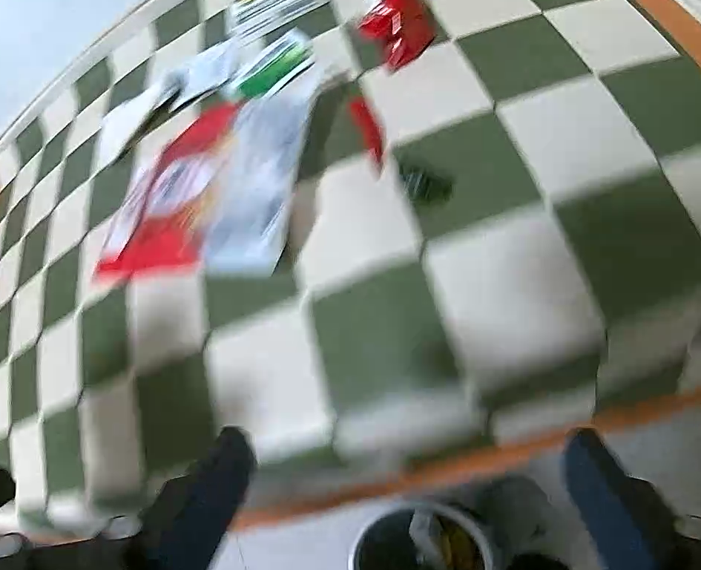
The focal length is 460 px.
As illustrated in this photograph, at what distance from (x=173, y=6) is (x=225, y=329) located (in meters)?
0.474

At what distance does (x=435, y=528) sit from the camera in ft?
2.447

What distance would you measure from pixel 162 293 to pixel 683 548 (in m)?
0.335

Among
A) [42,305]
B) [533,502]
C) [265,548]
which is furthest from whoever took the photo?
[265,548]

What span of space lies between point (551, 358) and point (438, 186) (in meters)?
0.119

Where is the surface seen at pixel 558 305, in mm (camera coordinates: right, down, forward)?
(105, 10, 215)

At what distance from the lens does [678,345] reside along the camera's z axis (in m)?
0.224

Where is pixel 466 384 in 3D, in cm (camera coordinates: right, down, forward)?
(5.8, 5.0, 22.0)

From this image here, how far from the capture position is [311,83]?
0.340m

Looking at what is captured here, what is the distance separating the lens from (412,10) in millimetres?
305

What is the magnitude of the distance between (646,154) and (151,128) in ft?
1.394

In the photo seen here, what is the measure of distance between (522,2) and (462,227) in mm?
212

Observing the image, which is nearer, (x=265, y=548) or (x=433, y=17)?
(x=433, y=17)

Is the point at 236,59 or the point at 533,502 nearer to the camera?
the point at 236,59

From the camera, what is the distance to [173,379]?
0.292 metres

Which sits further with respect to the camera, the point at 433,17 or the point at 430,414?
the point at 433,17

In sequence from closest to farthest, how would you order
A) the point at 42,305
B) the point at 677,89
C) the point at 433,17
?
the point at 677,89 → the point at 433,17 → the point at 42,305

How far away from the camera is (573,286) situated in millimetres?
215

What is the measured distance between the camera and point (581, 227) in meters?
0.223

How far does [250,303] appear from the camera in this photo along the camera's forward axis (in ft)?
0.940

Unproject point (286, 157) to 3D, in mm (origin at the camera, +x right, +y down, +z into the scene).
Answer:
(-46, -89, 311)

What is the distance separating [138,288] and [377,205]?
7.85 inches

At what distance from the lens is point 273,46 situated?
380 mm
